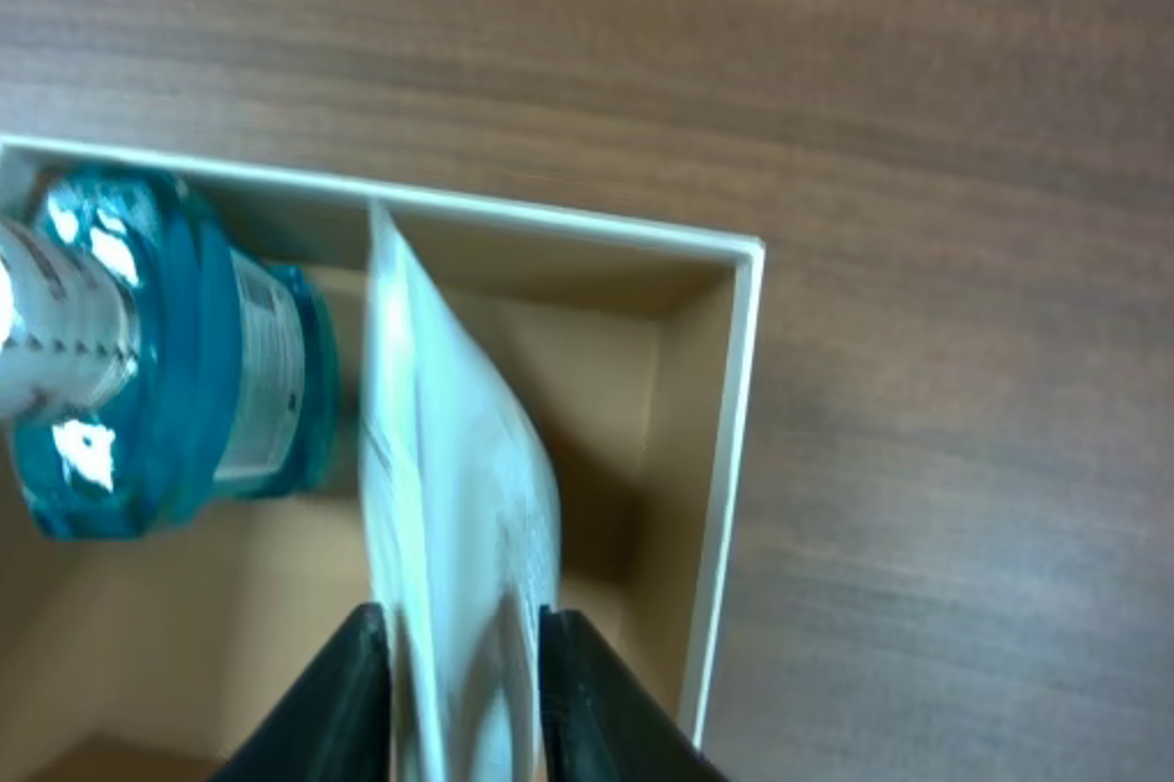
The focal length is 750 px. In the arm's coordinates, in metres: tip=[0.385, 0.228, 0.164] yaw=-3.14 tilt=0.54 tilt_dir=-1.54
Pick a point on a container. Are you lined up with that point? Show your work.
Container: pixel (102, 656)
Going straight down, the gripper lands at: (489, 516)
Gap right in the image ≈ -0.139 m
Gap up in the image ≈ -0.052 m
Image right, in the arm's axes = (cos(yaw), sin(yaw)) = (cos(-3.14), sin(-3.14)) = (-1.000, -0.002)
Image up, in the arm's axes = (-sin(yaw), cos(yaw)) = (0.002, -1.000)
Move = gap right × image right + gap up × image up = -0.139 × (-1.000, -0.002) + (-0.052) × (0.002, -1.000) = (0.139, 0.052) m
New position = tip + move = (0.385, 0.228) + (0.139, 0.052) = (0.524, 0.280) m
Distance to move = √(0.139² + 0.052²) = 0.148 m
Lined up (within 0.02 m)? 0.148 ≥ 0.02, so no
